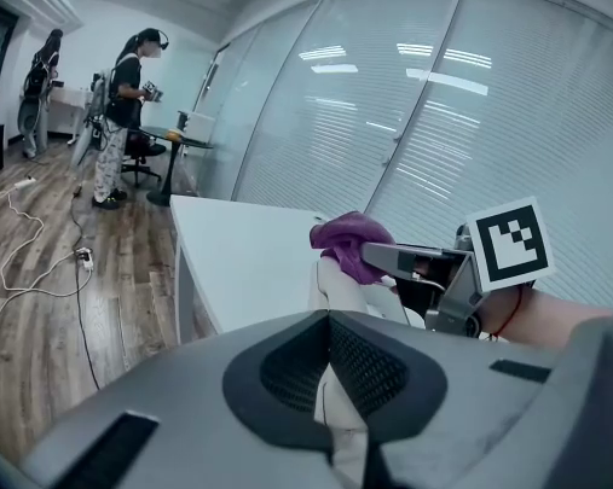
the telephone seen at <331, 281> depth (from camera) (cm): 23
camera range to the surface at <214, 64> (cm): 228
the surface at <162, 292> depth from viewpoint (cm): 96
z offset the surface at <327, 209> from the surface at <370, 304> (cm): 58
